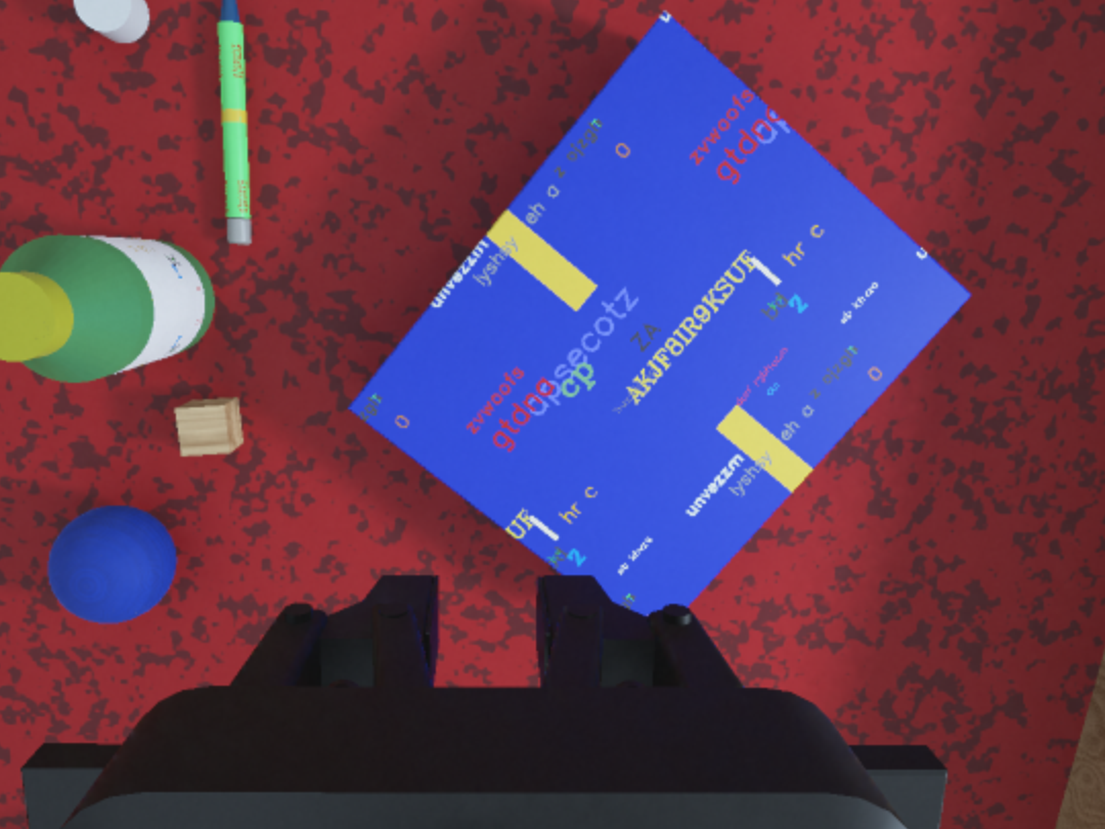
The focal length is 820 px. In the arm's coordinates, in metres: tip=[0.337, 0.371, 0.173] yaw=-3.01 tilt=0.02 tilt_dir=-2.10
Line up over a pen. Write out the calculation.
Pen: pixel (234, 117)
Spot straight below the gripper: (481, 404)
Offset right in the image ≈ -0.113 m
Offset up in the image ≈ 0.127 m
Image right, in the arm's axes = (cos(yaw), sin(yaw)) = (cos(-3.01), sin(-3.01)) = (-0.991, -0.131)
Image up, in the arm's axes = (-sin(yaw), cos(yaw)) = (0.131, -0.991)
Move = offset right · image right + offset up · image up = -0.113 · (-0.991, -0.131) + 0.127 · (0.131, -0.991) = (0.129, -0.111) m
Target = tip + move = (0.337, 0.371) + (0.129, -0.111) = (0.466, 0.260) m
Length of the move = √(0.129² + (-0.111)²) = 0.170 m
Lined up before moving (within 0.02 m)? 0.170 ≥ 0.02, so no
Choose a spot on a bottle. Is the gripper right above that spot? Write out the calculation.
Bottle: pixel (91, 306)
Spot straight below the gripper: (481, 404)
Offset right in the image ≈ -0.142 m
Offset up in the image ≈ 0.046 m
Image right, in the arm's axes = (cos(yaw), sin(yaw)) = (cos(-3.01), sin(-3.01)) = (-0.991, -0.131)
Image up, in the arm's axes = (-sin(yaw), cos(yaw)) = (0.131, -0.991)
Move = offset right · image right + offset up · image up = -0.142 · (-0.991, -0.131) + 0.046 · (0.131, -0.991) = (0.147, -0.027) m
Target = tip + move = (0.337, 0.371) + (0.147, -0.027) = (0.484, 0.344) m
Length of the move = √(0.147² + (-0.027)²) = 0.149 m
Lined up (within 0.02 m)? 0.149 ≥ 0.02, so no
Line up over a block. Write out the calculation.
Block: pixel (209, 426)
Spot straight below the gripper: (481, 404)
Offset right in the image ≈ -0.130 m
Offset up in the image ≈ -0.016 m
Image right, in the arm's axes = (cos(yaw), sin(yaw)) = (cos(-3.01), sin(-3.01)) = (-0.991, -0.131)
Image up, in the arm's axes = (-sin(yaw), cos(yaw)) = (0.131, -0.991)
Move = offset right · image right + offset up · image up = -0.130 · (-0.991, -0.131) + (-0.016) · (0.131, -0.991) = (0.127, 0.033) m
Target = tip + move = (0.337, 0.371) + (0.127, 0.033) = (0.464, 0.404) m
Length of the move = √(0.127² + 0.033²) = 0.131 m
Lined up before moving (within 0.02 m)? 0.131 ≥ 0.02, so no
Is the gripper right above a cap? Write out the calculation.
Cap: pixel (111, 7)
Spot straight below the gripper: (481, 404)
Offset right in the image ≈ -0.162 m
Offset up in the image ≈ 0.171 m
Image right, in the arm's axes = (cos(yaw), sin(yaw)) = (cos(-3.01), sin(-3.01)) = (-0.991, -0.131)
Image up, in the arm's axes = (-sin(yaw), cos(yaw)) = (0.131, -0.991)
Move = offset right · image right + offset up · image up = -0.162 · (-0.991, -0.131) + 0.171 · (0.131, -0.991) = (0.183, -0.148) m
Target = tip + move = (0.337, 0.371) + (0.183, -0.148) = (0.520, 0.223) m
Length of the move = √(0.183² + (-0.148)²) = 0.235 m
Lined up (within 0.02 m)? 0.235 ≥ 0.02, so no
